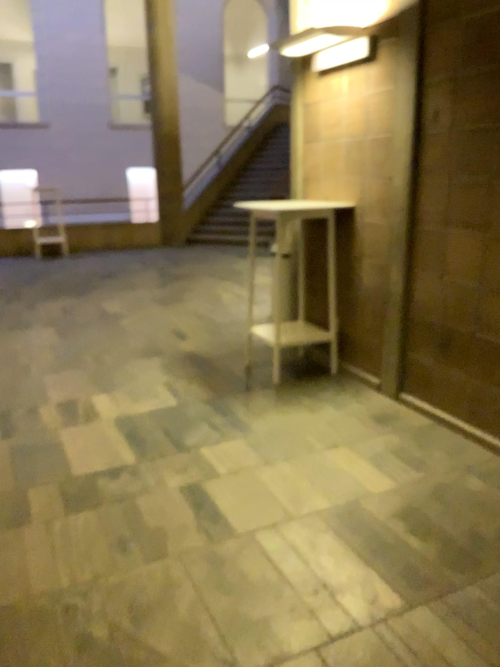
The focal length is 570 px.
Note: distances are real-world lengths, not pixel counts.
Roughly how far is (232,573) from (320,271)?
2601mm

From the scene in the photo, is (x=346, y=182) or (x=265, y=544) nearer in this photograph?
(x=265, y=544)

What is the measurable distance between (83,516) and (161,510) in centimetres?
32

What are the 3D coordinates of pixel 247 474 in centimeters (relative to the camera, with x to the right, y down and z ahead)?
(-1, 70, 267)

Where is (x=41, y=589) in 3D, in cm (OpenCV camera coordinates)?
(-71, 90, 194)

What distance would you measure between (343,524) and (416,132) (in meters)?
2.11

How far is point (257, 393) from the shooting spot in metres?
3.63

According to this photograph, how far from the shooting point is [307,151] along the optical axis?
412 cm

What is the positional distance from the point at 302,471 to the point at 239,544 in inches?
24.2

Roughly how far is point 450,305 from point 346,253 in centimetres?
107

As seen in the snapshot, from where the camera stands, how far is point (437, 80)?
2939 millimetres

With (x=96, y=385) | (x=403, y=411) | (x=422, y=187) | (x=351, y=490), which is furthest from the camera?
(x=96, y=385)

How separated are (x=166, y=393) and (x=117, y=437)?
651 mm

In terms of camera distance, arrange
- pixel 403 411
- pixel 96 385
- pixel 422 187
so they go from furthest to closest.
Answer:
1. pixel 96 385
2. pixel 403 411
3. pixel 422 187

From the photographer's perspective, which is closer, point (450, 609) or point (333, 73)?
point (450, 609)

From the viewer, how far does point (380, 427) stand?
3148mm

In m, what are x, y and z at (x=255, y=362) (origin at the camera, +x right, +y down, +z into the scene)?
(0.05, 0.27, 4.18)

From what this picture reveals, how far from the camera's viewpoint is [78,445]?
295 centimetres

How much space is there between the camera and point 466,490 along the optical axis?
8.20 feet

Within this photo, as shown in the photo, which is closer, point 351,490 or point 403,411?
point 351,490

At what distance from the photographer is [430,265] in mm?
3174

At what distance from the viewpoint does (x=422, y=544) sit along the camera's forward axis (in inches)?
84.4

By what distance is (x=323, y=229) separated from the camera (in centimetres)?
411
